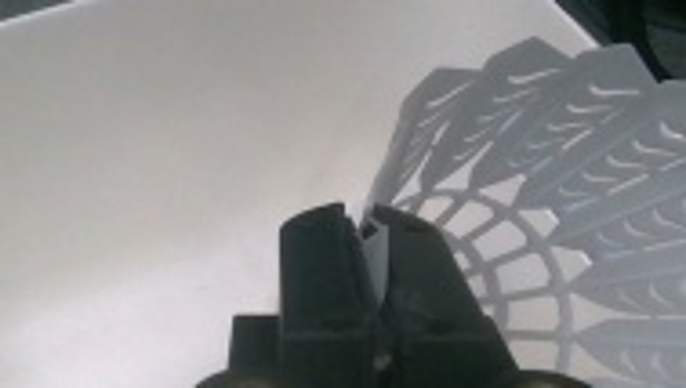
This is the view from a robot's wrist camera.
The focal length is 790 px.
Give me the depth of pixel [607, 12]. Round it.
56 in
For this image, determine the depth of pixel [9, 56]. Round it.
9 in
From the camera's point of view, how much farther is pixel [59, 175] than pixel [335, 306]? Round it.
7 in
Guess how far pixel [578, 12] is from the lens. Round it.
58 in
Are the camera and pixel [179, 168] separated by more than 20 in?
no
How far does pixel [150, 248] lie from the point of view of this shot? Round it.
13 in
